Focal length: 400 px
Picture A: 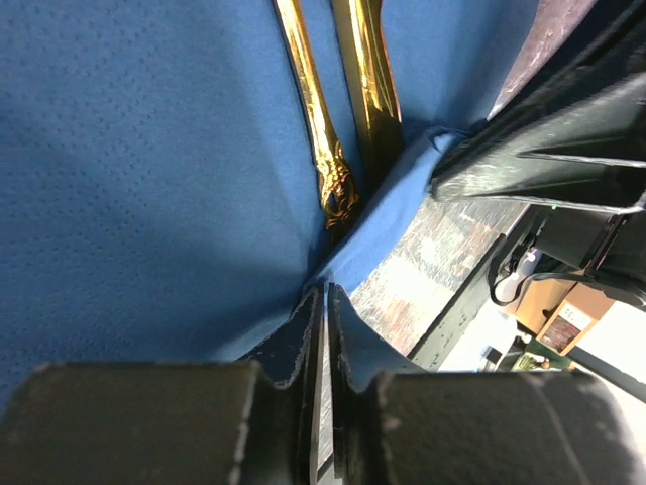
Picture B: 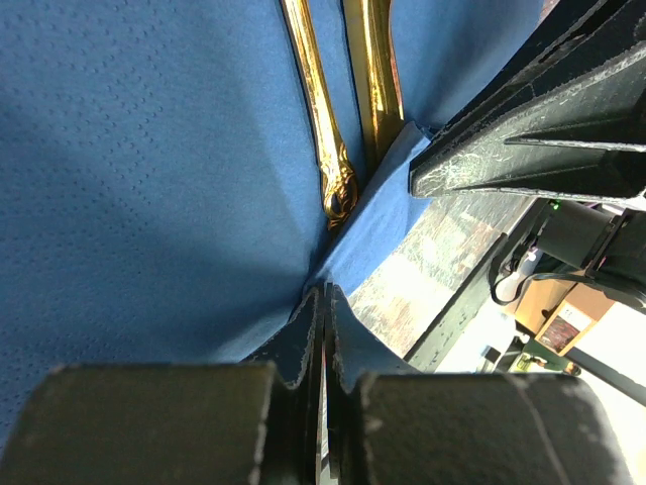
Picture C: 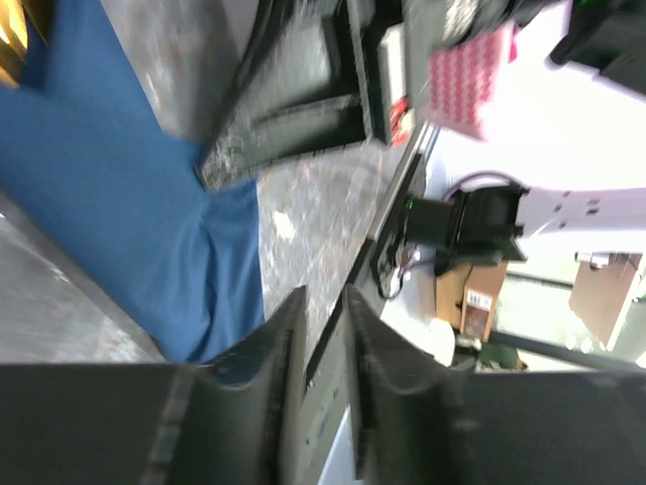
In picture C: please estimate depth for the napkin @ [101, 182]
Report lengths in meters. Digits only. 0.139
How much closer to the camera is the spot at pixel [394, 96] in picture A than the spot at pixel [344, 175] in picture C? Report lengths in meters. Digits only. 0.219
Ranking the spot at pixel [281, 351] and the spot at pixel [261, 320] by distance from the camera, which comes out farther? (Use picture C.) spot at pixel [261, 320]
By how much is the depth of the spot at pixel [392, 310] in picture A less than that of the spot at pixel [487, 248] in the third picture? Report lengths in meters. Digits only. 0.192
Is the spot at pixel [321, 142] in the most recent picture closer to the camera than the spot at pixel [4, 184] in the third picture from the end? no
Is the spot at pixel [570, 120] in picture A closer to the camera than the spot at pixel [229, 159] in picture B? no
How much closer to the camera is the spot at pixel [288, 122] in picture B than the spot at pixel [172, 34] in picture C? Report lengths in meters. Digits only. 0.064
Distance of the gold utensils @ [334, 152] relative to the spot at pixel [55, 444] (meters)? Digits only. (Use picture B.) 0.094
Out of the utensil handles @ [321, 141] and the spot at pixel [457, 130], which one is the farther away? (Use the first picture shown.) spot at pixel [457, 130]
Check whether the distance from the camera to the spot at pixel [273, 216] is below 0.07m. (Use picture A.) no
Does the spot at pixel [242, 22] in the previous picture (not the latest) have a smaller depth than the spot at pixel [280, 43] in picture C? yes
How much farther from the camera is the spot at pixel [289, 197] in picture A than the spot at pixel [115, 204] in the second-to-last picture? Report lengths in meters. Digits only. 0.037
